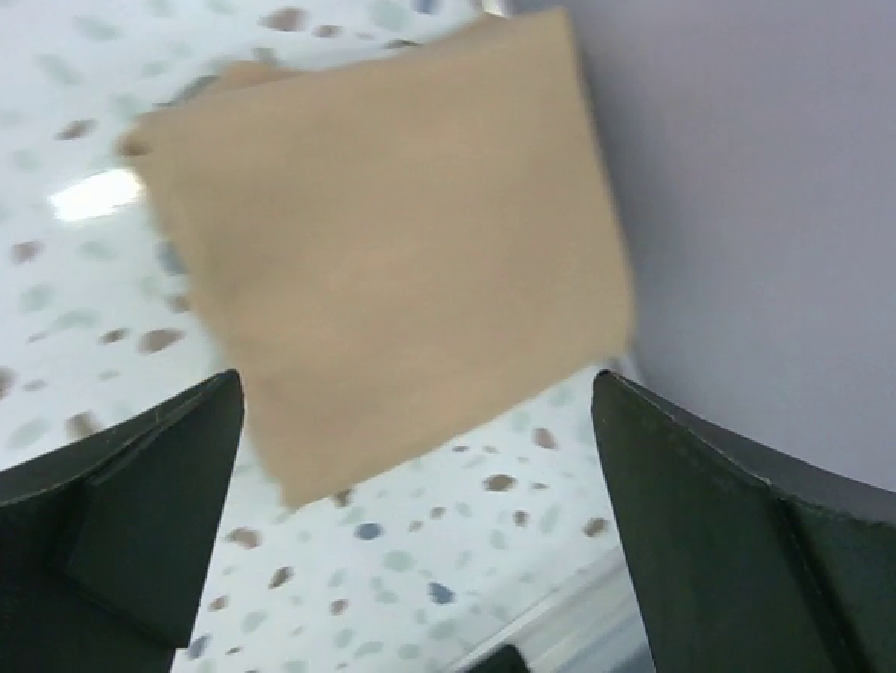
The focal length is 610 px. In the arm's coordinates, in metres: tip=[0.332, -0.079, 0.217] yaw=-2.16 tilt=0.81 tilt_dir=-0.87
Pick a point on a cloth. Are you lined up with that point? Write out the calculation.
Cloth: pixel (394, 229)
Spot straight below the gripper: (331, 319)
Gap right in the image ≈ 0.032 m
Gap up in the image ≈ 0.044 m
Image right, in the arm's axes = (cos(yaw), sin(yaw)) = (cos(-2.16), sin(-2.16)) = (-0.556, -0.831)
Image up, in the arm's axes = (-sin(yaw), cos(yaw)) = (0.831, -0.556)
Move = gap right × image right + gap up × image up = 0.032 × (-0.556, -0.831) + 0.044 × (0.831, -0.556) = (0.019, -0.051) m
Goal = tip + move = (0.332, -0.079) + (0.019, -0.051) = (0.351, -0.130) m
Distance to move = √(0.019² + (-0.051)²) = 0.054 m
Lined up (within 0.02 m)? 0.054 ≥ 0.02, so no
